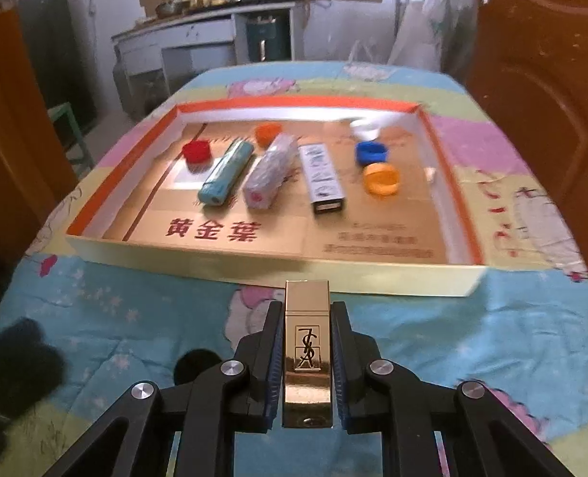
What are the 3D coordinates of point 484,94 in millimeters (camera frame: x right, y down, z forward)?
(599, -459, 716)

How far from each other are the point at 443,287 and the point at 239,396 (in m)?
0.135

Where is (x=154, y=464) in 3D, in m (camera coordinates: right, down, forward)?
(-0.035, 0.055, 0.051)

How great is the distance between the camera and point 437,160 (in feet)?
0.766

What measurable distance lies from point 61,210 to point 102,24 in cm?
266.0

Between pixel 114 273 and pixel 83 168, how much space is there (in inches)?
63.57

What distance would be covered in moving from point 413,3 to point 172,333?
5.622 feet

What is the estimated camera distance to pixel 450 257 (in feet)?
0.610

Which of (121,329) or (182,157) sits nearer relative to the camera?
(121,329)

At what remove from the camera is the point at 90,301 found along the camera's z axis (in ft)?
0.594

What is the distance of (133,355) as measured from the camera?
15.5 centimetres

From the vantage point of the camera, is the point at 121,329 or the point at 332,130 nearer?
the point at 121,329

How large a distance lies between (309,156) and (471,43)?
1.489m

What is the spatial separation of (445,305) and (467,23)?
1.637 meters

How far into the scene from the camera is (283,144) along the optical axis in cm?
25.2

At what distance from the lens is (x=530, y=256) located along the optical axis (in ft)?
0.591

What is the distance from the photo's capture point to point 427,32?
100.7 centimetres

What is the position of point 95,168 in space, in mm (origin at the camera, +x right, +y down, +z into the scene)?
(-252, -87, 306)

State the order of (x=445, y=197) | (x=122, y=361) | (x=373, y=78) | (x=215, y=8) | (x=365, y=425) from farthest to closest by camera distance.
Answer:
(x=215, y=8) → (x=373, y=78) → (x=445, y=197) → (x=122, y=361) → (x=365, y=425)

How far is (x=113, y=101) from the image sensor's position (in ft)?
7.082

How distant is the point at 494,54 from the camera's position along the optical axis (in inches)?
23.80

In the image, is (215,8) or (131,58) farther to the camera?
(131,58)

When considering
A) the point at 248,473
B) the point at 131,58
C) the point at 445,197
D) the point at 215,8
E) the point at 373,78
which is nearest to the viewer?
the point at 248,473
